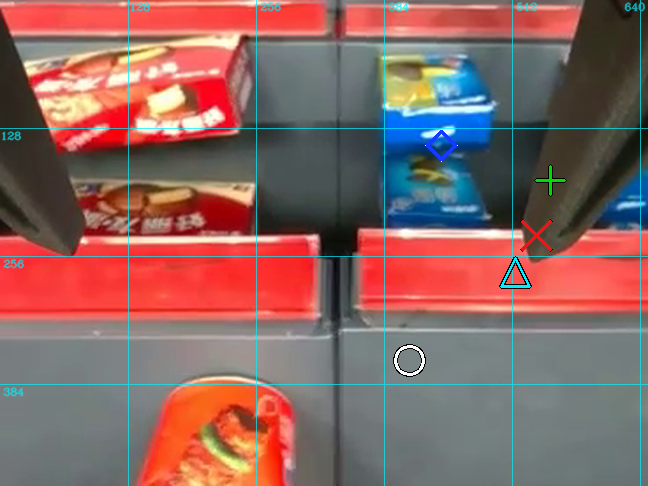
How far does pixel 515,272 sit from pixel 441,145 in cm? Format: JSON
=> {"estimate_cm": 28.7}
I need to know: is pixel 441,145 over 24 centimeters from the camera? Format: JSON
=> {"estimate": true}
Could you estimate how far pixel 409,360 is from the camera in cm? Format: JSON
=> {"estimate_cm": 27.2}
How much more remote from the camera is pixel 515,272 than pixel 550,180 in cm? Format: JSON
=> {"estimate_cm": 15.6}
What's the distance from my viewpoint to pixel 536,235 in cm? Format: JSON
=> {"estimate_cm": 11.3}
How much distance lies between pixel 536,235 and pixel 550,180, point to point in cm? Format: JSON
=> {"estimate_cm": 1.2}
